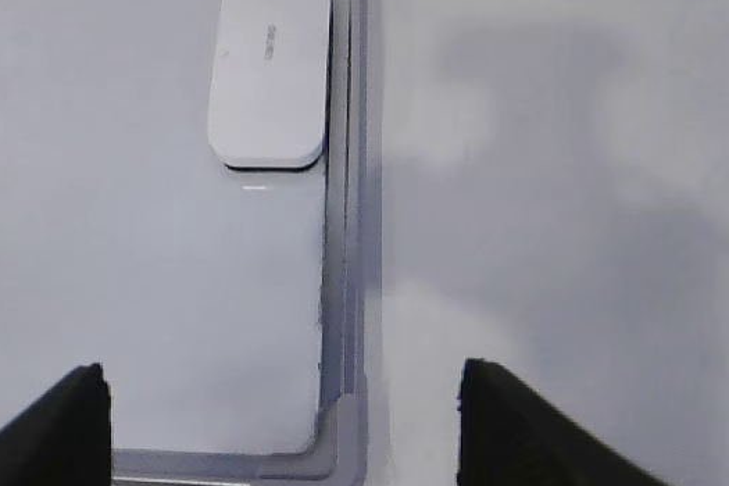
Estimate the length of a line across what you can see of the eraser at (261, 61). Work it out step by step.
True span ≈ 6.3 cm
Edges: (212, 59), (326, 65)
Span in the image = √((326 − 212)² + (65 − 59)²) = 114 px
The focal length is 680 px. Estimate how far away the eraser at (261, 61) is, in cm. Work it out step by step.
Distance = focal length × true span / span in the image = 680 × 6.3 / 114 = 37.6 cm
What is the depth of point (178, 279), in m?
0.353
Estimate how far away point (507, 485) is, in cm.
9.8
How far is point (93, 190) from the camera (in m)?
0.380
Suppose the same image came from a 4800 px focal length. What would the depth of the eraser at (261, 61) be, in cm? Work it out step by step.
Distance = focal length × true span / span in the image = 4800 × 6.3 / 114 = 265.3 cm
